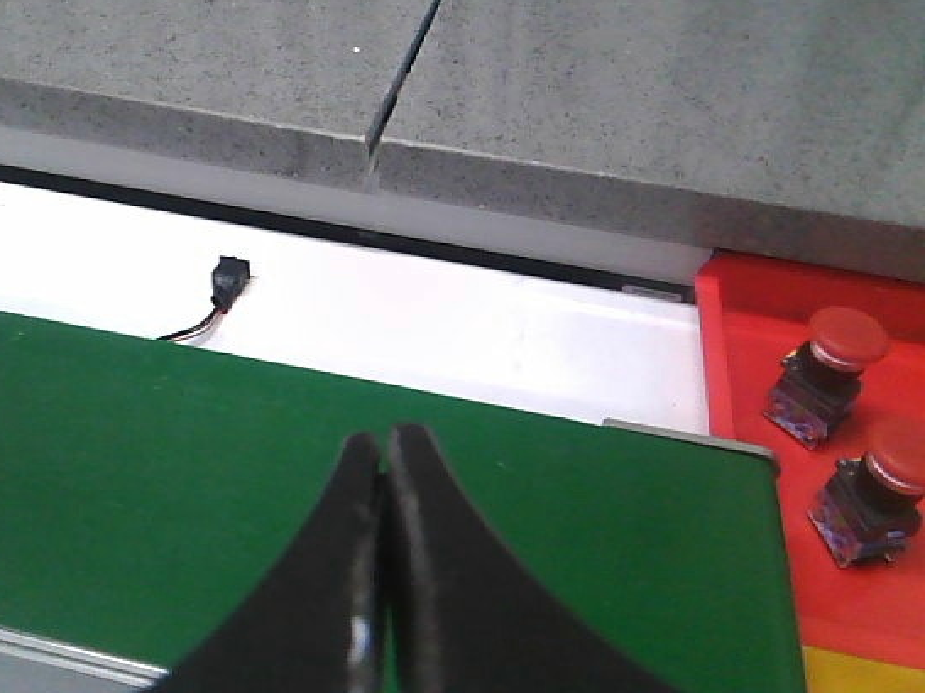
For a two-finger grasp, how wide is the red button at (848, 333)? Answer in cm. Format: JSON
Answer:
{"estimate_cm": 3.9}
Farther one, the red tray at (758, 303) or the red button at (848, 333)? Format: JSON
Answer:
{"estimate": "red tray"}
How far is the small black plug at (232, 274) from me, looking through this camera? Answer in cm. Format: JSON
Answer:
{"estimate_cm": 53.4}
